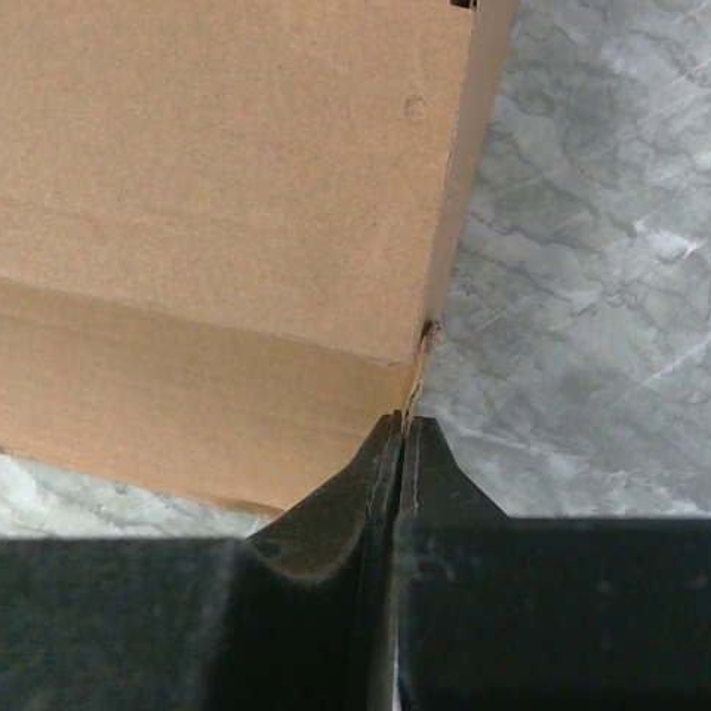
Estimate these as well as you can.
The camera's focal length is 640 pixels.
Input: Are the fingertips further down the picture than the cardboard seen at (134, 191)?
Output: Yes.
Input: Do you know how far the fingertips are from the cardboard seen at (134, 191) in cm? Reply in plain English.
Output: Approximately 7.6 centimeters.
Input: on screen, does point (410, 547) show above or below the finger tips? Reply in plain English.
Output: In the camera image, point (410, 547) is below the finger tips.
